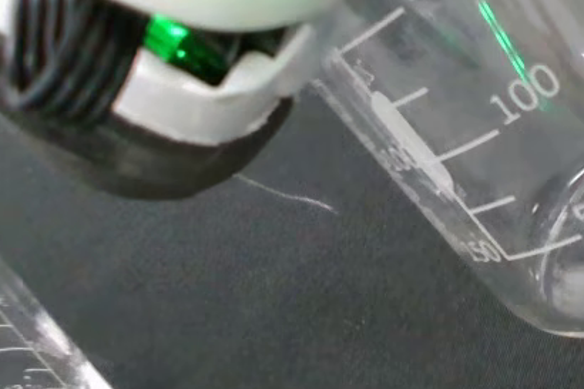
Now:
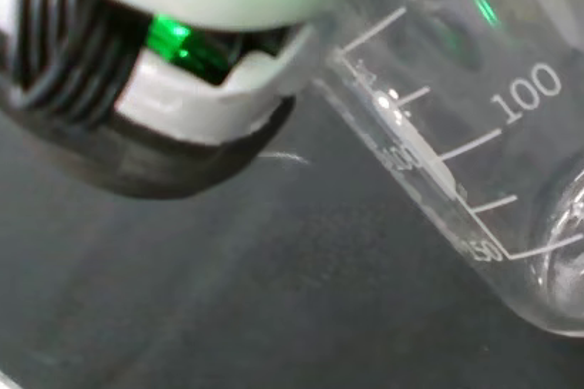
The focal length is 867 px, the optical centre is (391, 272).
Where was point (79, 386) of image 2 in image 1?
out of view
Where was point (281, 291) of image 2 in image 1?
[324, 329]
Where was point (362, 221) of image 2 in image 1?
[392, 277]
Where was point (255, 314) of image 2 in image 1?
[303, 346]
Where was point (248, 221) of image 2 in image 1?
[285, 259]
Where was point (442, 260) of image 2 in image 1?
[465, 323]
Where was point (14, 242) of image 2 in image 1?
[43, 240]
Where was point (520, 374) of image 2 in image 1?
out of view
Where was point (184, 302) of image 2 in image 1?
[233, 326]
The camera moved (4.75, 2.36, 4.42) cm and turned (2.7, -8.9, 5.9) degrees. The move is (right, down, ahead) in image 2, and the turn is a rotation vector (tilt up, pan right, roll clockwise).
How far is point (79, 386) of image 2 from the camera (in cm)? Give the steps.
Same point in image 1: out of view, so can't triangulate
Estimated depth: about 21.2 cm
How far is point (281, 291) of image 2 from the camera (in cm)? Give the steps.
Same point in image 1: (324, 329)
Lens distortion: small
Corrected for the turn = (324, 329) rotated by (-2.7, 8.9, -5.9) degrees = (467, 370)
Shift in x = 467 - 281 = 186 px
Pixels from centre = 467 - 391 = 76 px
Depth = (focal length * move right - pixels from centre * move ahead) / shift = (867 * 4.75 - 76 * 4.42) / 186 = (4118.25 - 335.92) / 186 = 3782.33 / 186 = 20.3 cm
